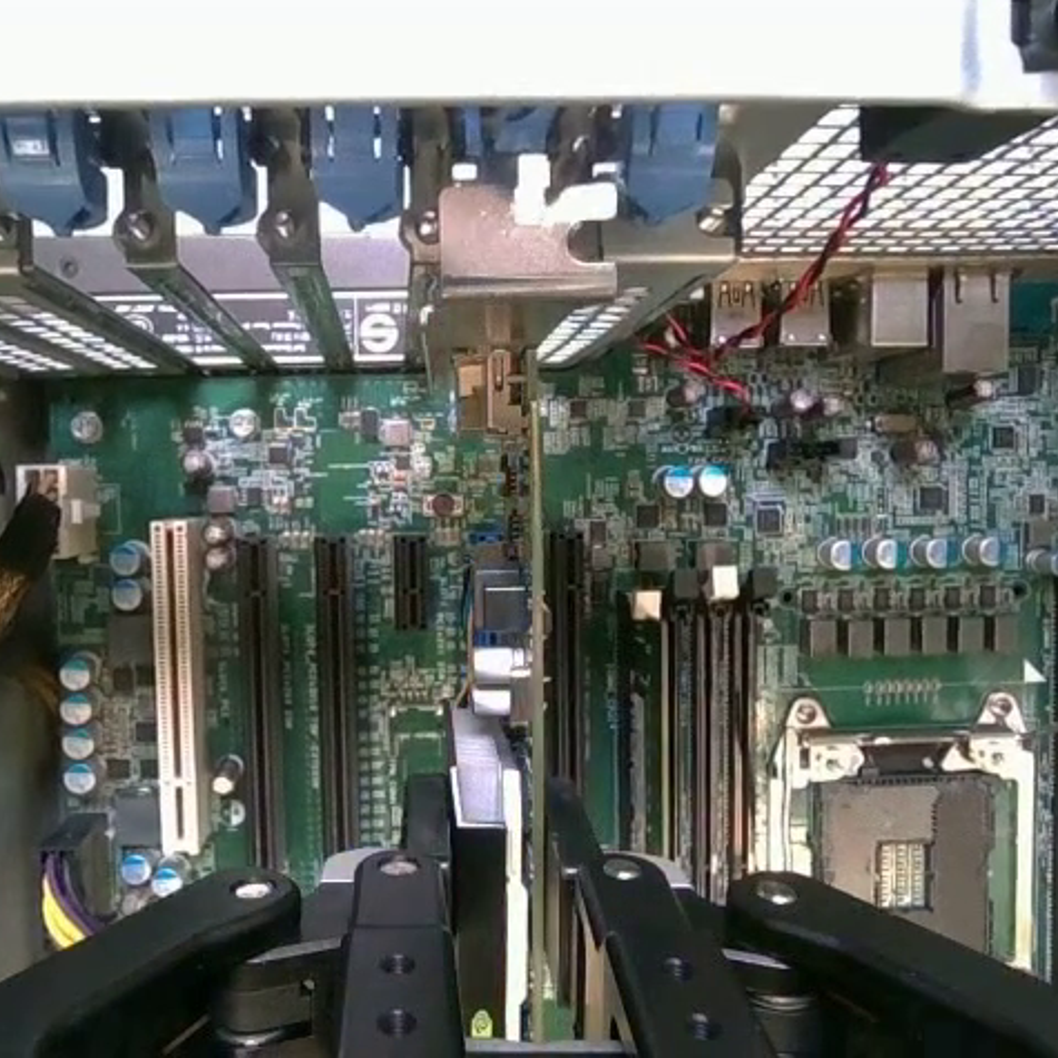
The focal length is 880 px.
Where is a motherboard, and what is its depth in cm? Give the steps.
Position in the image: (809, 562)
Opposite edges: (59, 629), (1054, 629)
Size in the image = 1054 - 59 = 995 px
Physical size ≈ 27.5 cm
Distance from the camera = focal length * physical size / size in the image = 880 * 27.5 / 995 = 24.3 cm
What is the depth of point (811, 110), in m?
0.12
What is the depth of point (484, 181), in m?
0.12
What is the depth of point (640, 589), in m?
0.23
